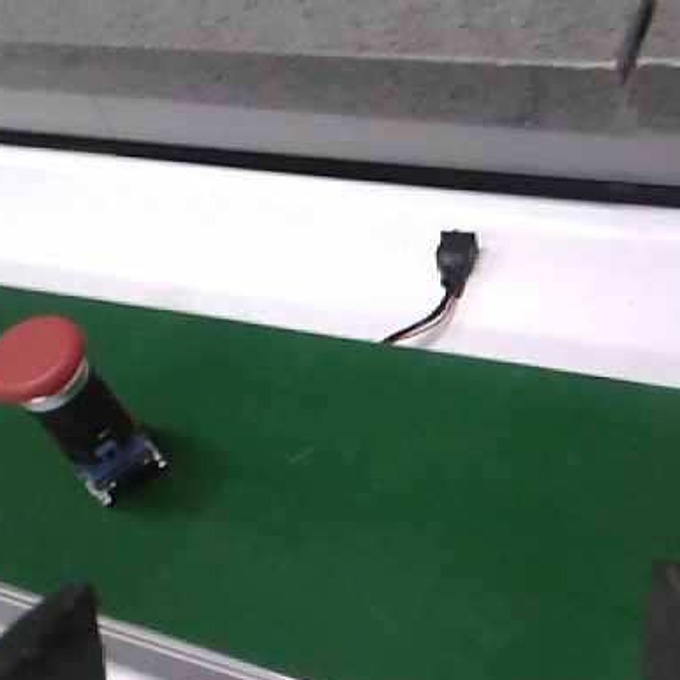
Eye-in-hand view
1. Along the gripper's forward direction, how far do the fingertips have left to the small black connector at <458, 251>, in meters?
0.372 meters
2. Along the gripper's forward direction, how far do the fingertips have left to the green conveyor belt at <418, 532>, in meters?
0.180 meters
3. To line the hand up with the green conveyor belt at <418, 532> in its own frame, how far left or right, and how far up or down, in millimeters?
15 millimeters to the right / 83 millimeters down
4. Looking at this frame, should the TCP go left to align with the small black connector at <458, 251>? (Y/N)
N
